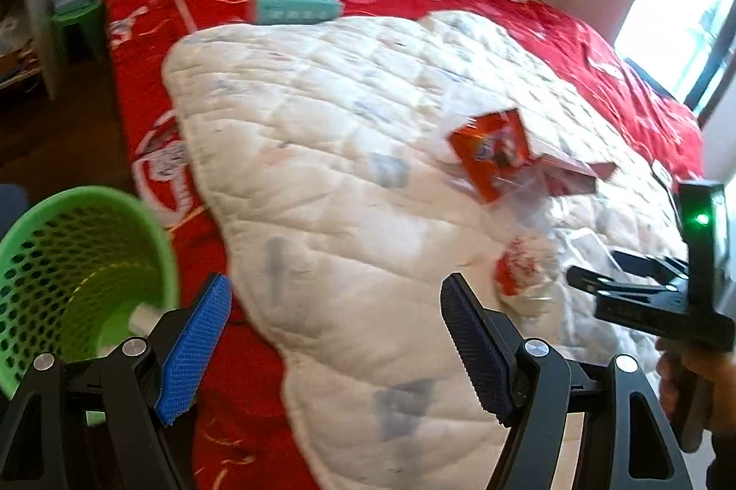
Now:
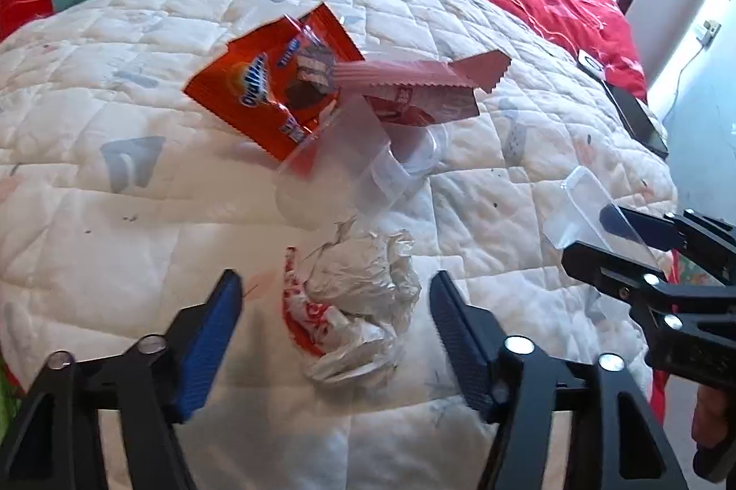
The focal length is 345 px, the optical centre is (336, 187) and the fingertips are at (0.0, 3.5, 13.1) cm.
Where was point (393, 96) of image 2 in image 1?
[560, 175]
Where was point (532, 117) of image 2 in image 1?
[615, 205]
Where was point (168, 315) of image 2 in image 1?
[428, 267]
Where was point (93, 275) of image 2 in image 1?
[379, 233]
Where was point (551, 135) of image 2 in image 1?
[624, 219]
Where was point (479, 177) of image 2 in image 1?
[581, 236]
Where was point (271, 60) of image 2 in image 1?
[495, 137]
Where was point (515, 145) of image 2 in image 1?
[602, 221]
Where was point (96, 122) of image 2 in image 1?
[357, 135]
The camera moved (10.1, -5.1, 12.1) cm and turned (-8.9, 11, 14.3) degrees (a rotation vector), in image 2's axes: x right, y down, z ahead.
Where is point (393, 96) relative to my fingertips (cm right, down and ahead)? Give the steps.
Match in image 1: (560, 175)
Lens distortion: too large to triangulate
Depth by eye ≈ 14.5 cm
Right of the camera ≈ 2.5 cm
Down from the camera ≈ -4.0 cm
From the fingertips = (right, down, depth) − fingertips = (2.5, -4.0, 14.5) − (0.0, 3.5, 13.1) = (2.5, -7.5, 1.4) cm
Would closing now pinch that exact spot? no
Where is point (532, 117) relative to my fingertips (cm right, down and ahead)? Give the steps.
Match in image 1: (615, 205)
Lens distortion: too large to triangulate
Depth by eye ≈ 26.2 cm
Right of the camera ≈ 17.2 cm
Down from the camera ≈ -6.1 cm
From the fingertips = (right, down, depth) − fingertips = (17.2, -6.1, 26.2) − (0.0, 3.5, 13.1) = (17.2, -9.6, 13.1) cm
Would closing now pinch that exact spot? no
